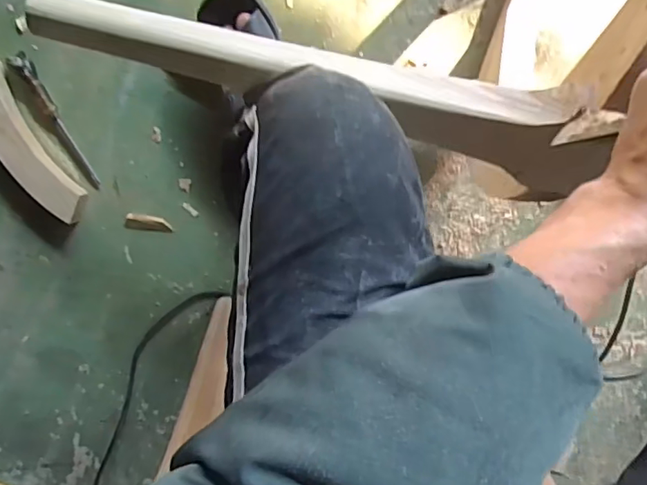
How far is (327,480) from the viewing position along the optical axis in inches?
8.24

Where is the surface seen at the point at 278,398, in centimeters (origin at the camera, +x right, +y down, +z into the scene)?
(-1.9, 6.7, 23.6)

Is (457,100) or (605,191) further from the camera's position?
(457,100)

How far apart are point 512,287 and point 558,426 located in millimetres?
63

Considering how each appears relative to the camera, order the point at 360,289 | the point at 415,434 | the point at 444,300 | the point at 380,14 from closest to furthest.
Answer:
1. the point at 415,434
2. the point at 444,300
3. the point at 360,289
4. the point at 380,14

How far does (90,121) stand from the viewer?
0.809m

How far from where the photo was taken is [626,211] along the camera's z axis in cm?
28.9

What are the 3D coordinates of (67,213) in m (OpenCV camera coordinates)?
(-0.386, -0.044, 0.816)

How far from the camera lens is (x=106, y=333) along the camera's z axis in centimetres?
85.3

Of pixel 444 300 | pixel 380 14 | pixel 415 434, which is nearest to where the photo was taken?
pixel 415 434

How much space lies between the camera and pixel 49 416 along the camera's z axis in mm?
882

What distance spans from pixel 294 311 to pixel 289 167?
79 mm

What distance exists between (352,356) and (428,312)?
0.124ft

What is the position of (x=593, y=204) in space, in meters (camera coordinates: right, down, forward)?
(0.143, -0.020, 0.298)

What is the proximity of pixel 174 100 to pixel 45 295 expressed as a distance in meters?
0.368

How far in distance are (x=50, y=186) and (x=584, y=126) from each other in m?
0.726

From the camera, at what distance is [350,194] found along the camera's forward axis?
0.298 m

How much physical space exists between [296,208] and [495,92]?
8.38 inches

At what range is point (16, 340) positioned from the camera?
33.70 inches

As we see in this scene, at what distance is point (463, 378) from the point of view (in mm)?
225

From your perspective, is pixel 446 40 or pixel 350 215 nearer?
pixel 350 215

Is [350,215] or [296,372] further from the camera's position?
[350,215]

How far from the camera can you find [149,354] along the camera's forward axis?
877mm
